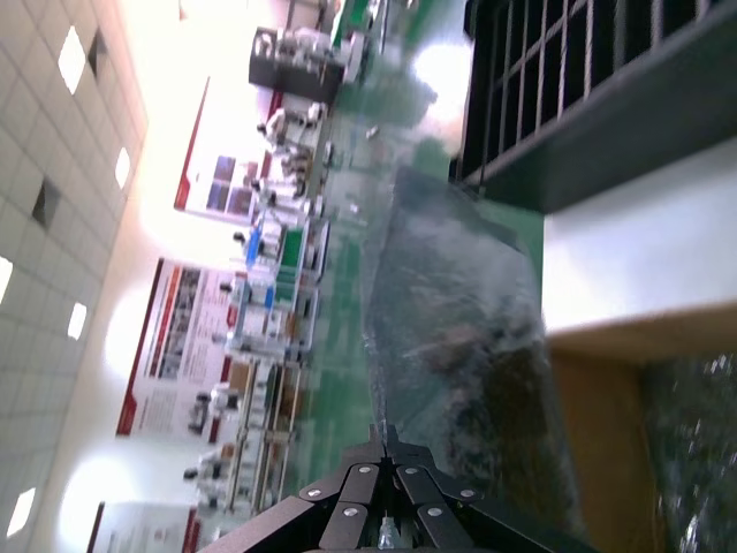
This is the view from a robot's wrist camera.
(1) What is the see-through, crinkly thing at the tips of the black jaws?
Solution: A clear plastic bag
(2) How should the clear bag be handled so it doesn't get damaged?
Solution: Keep a gentle but secure grip on its edge and move it slowly so the thin plastic doesn't tear or slip.
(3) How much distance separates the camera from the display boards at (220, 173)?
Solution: approximately 7.88 m
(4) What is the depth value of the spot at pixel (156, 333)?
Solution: approximately 7.22 m
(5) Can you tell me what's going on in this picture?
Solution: A black gripper holds a clear plastic bag with something dark in it beside an open cardboard box, in a bright room with a green floor, equipment along the wall and posters above, all seen sideways.
